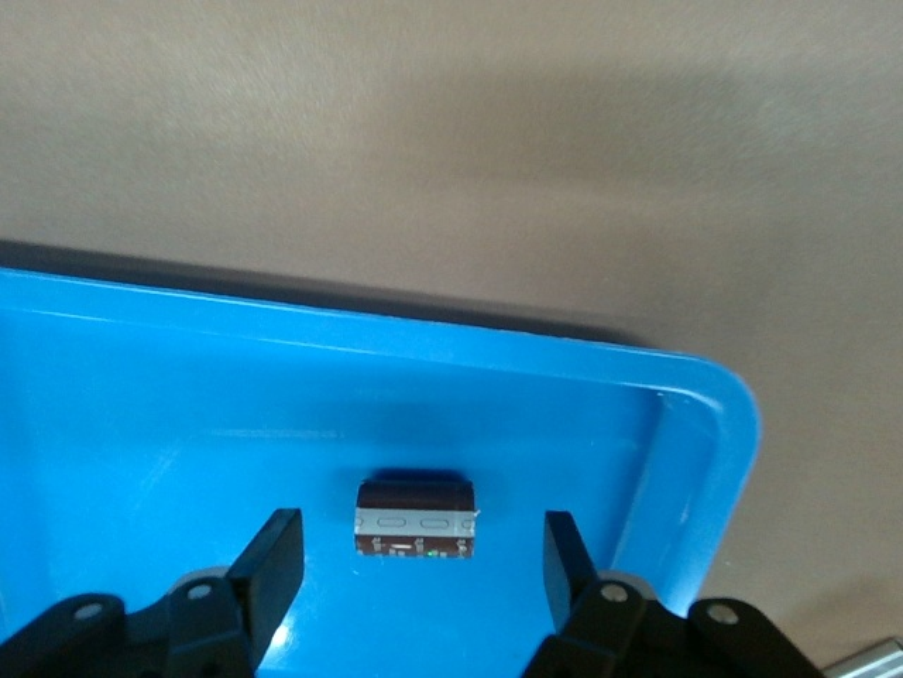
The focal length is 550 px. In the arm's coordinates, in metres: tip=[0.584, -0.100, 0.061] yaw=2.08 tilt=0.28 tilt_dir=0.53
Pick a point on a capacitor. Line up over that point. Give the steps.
Capacitor: at (415, 517)
Spot straight below the gripper: (429, 439)
Error right in the picture ≈ -0.005 m
Error up in the picture ≈ -0.015 m
Picture right, in the arm's axes = (cos(yaw), sin(yaw)) = (cos(2.08), sin(2.08)) = (-0.487, 0.873)
Picture up, in the arm's axes = (-sin(yaw), cos(yaw)) = (-0.873, -0.487)
Move = error right × picture right + error up × picture up = -0.005 × (-0.487, 0.873) + (-0.015) × (-0.873, -0.487) = (0.016, 0.003) m
Target = tip + move = (0.584, -0.100) + (0.016, 0.003) = (0.600, -0.097) m
Length of the move = √(0.016² + 0.003²) = 0.016 m
Lined up before moving (within 0.02 m)? 0.016 < 0.02, so yes
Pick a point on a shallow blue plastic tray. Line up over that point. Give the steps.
Shallow blue plastic tray: at (170, 410)
Spot straight below the gripper: (429, 439)
Error right in the picture ≈ -0.104 m
Error up in the picture ≈ 0.015 m
Picture right, in the arm's axes = (cos(yaw), sin(yaw)) = (cos(2.08), sin(2.08)) = (-0.487, 0.873)
Picture up, in the arm's axes = (-sin(yaw), cos(yaw)) = (-0.873, -0.487)
Move = error right × picture right + error up × picture up = -0.104 × (-0.487, 0.873) + 0.015 × (-0.873, -0.487) = (0.038, -0.098) m
Target = tip + move = (0.584, -0.100) + (0.038, -0.098) = (0.622, -0.198) m
Length of the move = √(0.038² + (-0.098)²) = 0.105 m
Lined up before moving (within 0.02 m)? 0.105 ≥ 0.02, so no
